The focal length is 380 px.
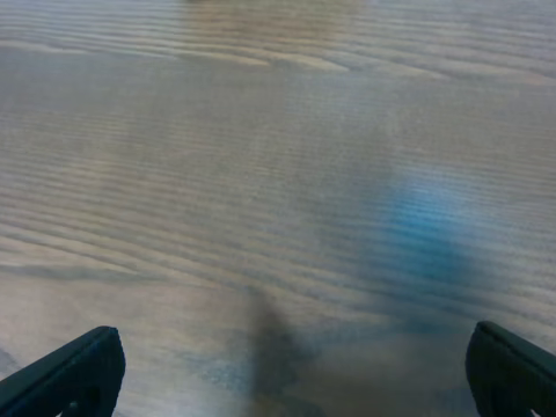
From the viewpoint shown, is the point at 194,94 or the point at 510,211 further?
the point at 194,94

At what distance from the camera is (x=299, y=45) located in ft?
0.984

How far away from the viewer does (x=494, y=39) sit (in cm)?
28.2

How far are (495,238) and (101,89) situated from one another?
0.293 meters

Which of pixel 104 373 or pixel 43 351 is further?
pixel 43 351

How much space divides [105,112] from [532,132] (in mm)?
293

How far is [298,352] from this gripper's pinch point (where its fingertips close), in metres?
0.091

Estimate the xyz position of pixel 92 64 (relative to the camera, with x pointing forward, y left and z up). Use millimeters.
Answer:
(314, 154, 120)

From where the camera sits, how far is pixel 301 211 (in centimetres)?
22.0

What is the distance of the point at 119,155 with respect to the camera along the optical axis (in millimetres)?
257

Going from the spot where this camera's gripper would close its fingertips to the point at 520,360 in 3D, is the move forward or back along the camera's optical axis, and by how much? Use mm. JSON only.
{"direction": "back", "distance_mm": 27}

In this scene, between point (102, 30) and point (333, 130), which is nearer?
point (333, 130)

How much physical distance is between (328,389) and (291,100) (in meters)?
0.188

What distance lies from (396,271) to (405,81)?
0.147 meters

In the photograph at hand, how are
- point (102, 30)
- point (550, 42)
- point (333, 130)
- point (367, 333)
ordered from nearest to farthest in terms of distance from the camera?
point (367, 333)
point (333, 130)
point (550, 42)
point (102, 30)

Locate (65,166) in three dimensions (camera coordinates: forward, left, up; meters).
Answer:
(0.257, 0.144, 0.029)

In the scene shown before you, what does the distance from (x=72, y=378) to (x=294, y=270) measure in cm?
13.3

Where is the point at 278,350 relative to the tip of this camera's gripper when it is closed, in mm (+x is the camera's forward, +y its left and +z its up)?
(85, 1, -34)

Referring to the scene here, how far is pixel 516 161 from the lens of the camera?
22.3 centimetres

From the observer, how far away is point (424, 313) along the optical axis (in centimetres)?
18.2

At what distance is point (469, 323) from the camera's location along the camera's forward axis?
178 millimetres

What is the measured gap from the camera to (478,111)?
9.69 inches

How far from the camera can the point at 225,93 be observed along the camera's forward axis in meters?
0.279

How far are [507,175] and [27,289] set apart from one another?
0.284m

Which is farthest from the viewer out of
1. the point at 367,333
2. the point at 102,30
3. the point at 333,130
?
the point at 102,30

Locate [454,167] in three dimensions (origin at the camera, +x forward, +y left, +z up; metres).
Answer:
(0.225, -0.107, 0.025)

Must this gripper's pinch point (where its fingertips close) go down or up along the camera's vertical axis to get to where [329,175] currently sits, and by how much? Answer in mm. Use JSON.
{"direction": "up", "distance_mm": 54}
